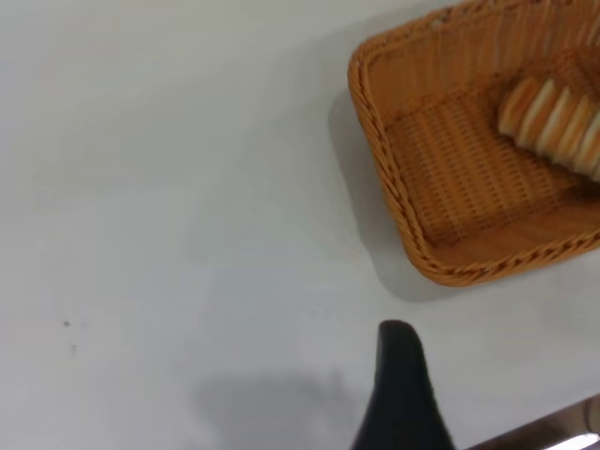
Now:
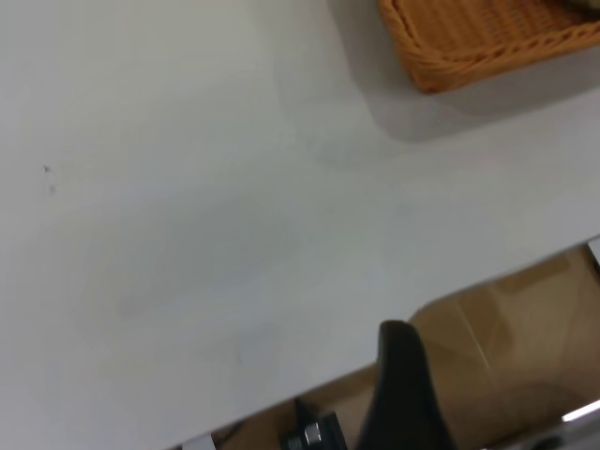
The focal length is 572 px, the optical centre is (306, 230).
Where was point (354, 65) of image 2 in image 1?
[356, 223]
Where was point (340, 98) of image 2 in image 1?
[341, 261]
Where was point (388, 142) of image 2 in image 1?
[387, 312]
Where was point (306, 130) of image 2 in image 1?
[306, 296]
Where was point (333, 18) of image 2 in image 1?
[336, 169]
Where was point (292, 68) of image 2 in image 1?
[294, 226]
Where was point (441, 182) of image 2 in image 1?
[436, 357]
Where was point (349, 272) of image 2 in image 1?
out of view
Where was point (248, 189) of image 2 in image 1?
[248, 362]
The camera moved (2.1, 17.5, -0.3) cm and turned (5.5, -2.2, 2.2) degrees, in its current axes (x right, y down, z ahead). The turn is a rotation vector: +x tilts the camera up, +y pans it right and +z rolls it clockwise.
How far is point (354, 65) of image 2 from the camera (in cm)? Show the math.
In image 1: (356, 223)
Lens distortion: small
Without the rotation = (356, 223) rotated by (-5.5, 2.2, -2.2) degrees = (379, 276)
Shift in y = 276 − 65 = 211 px
Pixels from centre = 276 − 230 = 46 px
Depth = (focal length × move down − pixels from centre × move ahead) ÷ shift = (572 × 17.5 − 46 × (-0.3)) ÷ 211 = (10010 − (-13.8)) ÷ 211 = 10023.8 ÷ 211 = 47.5 cm
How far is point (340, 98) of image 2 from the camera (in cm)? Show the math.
In image 1: (341, 261)
Lens distortion: small
Without the rotation = (341, 261) rotated by (-5.5, 2.2, -2.2) degrees = (366, 315)
Shift in y = 315 − 98 = 217 px
Pixels from centre = 315 − 230 = 85 px
Depth = (focal length × move down − pixels from centre × move ahead) ÷ shift = (572 × 17.5 − 85 × (-0.3)) ÷ 217 = (10010 − (-25.5)) ÷ 217 = 10035.5 ÷ 217 = 46.2 cm
